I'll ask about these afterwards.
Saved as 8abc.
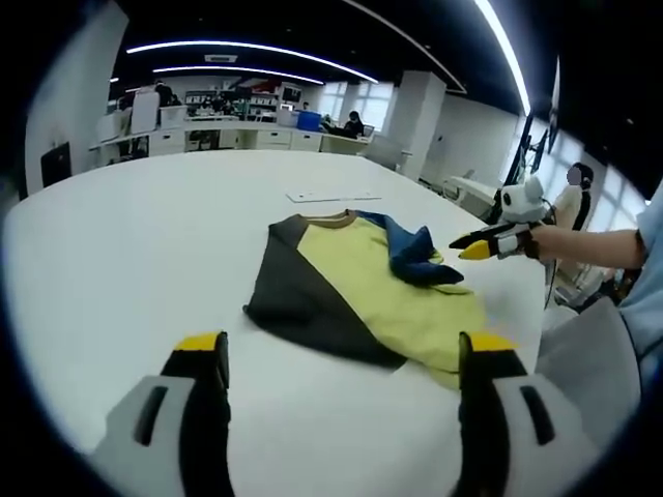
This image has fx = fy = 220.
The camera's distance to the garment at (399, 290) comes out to 0.296 m.
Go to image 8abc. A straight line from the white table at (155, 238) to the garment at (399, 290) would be 0.401 m long.
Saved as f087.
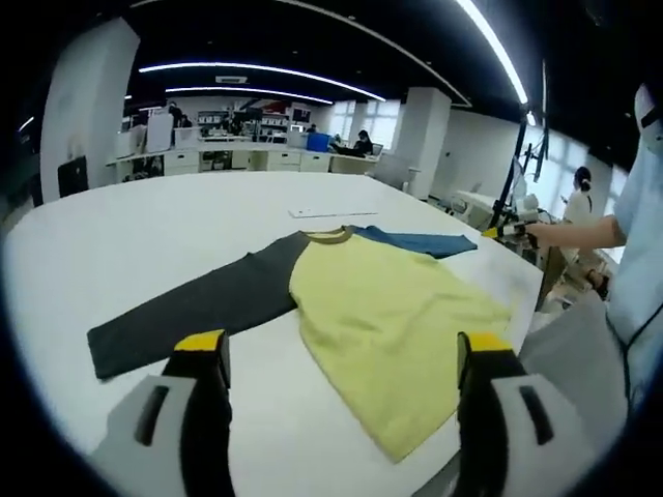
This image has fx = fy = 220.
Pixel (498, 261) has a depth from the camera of 0.564 m.
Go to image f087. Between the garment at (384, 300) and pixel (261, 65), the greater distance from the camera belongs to pixel (261, 65).
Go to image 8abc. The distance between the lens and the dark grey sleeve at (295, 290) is 0.247 m.
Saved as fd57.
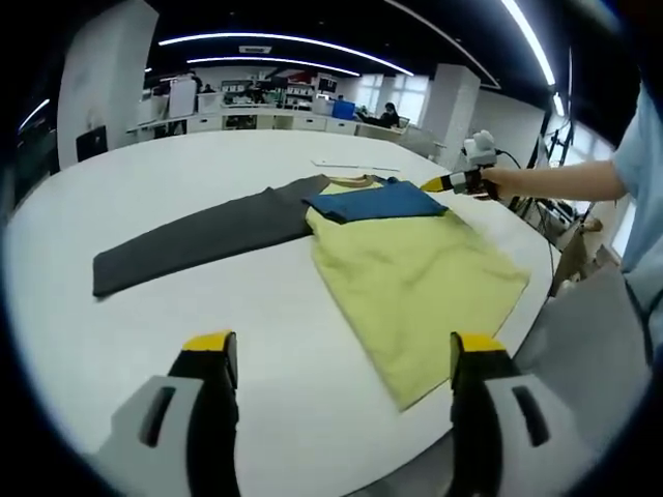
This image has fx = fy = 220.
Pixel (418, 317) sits 0.214 m from the camera.
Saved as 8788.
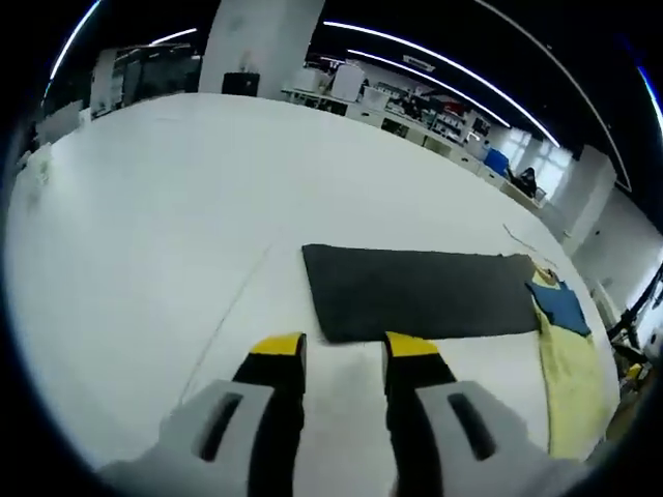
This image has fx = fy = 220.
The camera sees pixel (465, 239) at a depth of 0.318 m.
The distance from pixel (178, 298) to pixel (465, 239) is 0.385 m.
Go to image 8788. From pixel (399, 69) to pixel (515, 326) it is 6.367 m.
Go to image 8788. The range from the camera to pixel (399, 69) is 4.264 m.
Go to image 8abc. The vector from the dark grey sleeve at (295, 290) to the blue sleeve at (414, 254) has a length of 0.204 m.
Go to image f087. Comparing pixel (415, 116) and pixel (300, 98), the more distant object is pixel (300, 98).
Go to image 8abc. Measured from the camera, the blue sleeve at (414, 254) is 0.347 m away.
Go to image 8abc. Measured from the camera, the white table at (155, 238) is 0.269 m away.
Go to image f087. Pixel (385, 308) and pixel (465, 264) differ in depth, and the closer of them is pixel (385, 308).
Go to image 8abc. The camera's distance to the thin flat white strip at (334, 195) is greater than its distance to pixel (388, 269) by 0.237 m.
